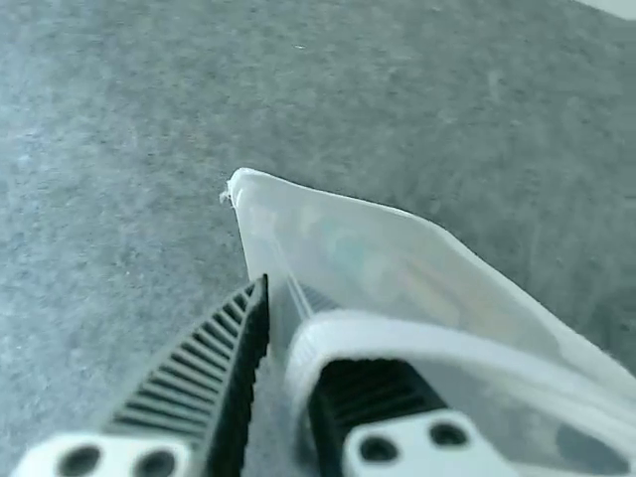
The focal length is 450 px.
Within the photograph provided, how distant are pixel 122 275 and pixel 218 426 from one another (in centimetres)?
21.2

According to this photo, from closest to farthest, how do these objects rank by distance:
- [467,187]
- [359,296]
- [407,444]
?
[407,444] → [359,296] → [467,187]

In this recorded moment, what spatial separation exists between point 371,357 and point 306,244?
0.502ft

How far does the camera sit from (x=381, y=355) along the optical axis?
9.8 centimetres

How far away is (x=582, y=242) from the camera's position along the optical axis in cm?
29.8

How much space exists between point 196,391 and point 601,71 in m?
0.37

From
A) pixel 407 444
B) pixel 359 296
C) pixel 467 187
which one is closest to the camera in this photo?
pixel 407 444

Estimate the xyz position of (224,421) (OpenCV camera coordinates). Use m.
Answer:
(-0.018, 0.034, 0.087)

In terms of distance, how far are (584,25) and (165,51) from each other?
0.31 m

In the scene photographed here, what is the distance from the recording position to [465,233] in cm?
29.2

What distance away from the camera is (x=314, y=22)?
0.32 meters

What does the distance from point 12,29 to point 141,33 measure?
0.09 m

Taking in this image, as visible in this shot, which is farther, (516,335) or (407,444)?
(516,335)

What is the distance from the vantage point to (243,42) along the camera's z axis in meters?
0.32

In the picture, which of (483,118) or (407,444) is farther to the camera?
(483,118)

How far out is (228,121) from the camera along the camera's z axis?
29.9 cm

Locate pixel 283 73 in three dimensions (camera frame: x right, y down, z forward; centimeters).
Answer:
(-2.4, -11.8, 31.1)

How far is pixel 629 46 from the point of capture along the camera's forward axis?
0.34 metres

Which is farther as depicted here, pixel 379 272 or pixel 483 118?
pixel 483 118

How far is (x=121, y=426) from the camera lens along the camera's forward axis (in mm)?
80

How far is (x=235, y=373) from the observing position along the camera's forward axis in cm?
9.8

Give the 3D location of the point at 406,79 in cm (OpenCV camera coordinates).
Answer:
(6.3, -11.5, 31.7)

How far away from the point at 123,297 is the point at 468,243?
0.22 m
